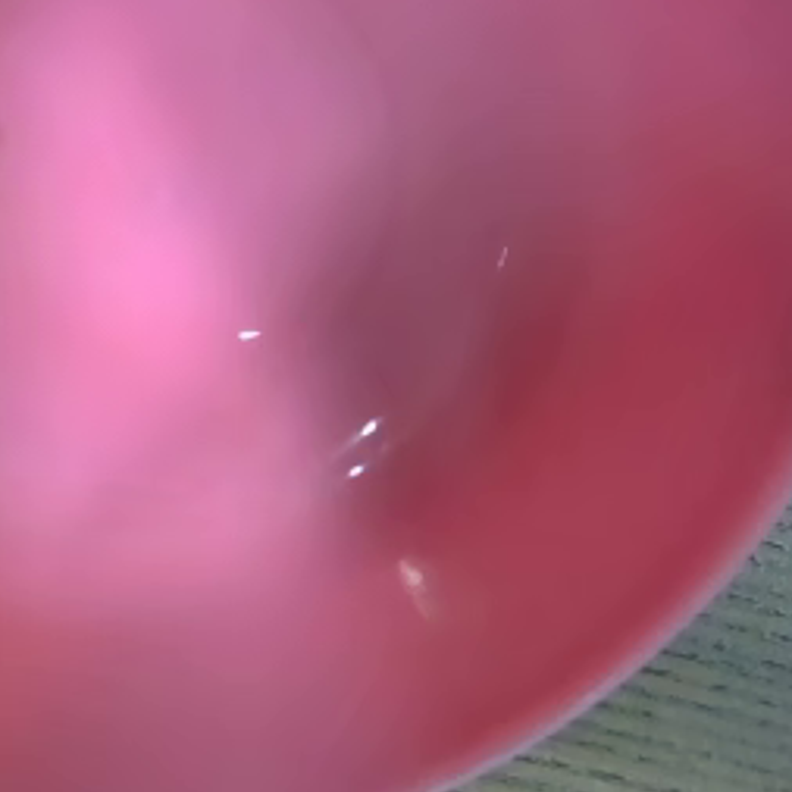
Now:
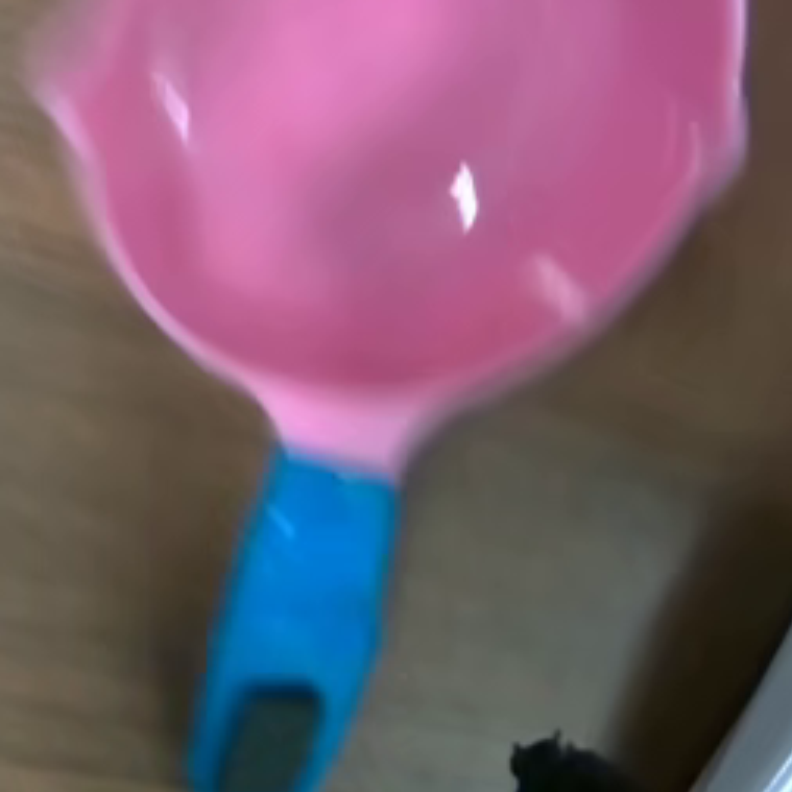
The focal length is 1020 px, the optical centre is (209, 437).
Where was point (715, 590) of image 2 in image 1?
out of view
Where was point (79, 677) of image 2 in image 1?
out of view
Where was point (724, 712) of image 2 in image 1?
out of view
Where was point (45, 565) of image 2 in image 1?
out of view
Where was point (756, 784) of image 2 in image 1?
out of view
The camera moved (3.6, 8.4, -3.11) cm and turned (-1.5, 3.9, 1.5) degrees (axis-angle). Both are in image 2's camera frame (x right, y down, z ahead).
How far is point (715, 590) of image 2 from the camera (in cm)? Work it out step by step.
Match in image 1: out of view, so can't triangulate
Estimated depth ≈ 18.4 cm
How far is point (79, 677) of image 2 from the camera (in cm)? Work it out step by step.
Match in image 1: out of view, so can't triangulate
Estimated depth ≈ 17.2 cm
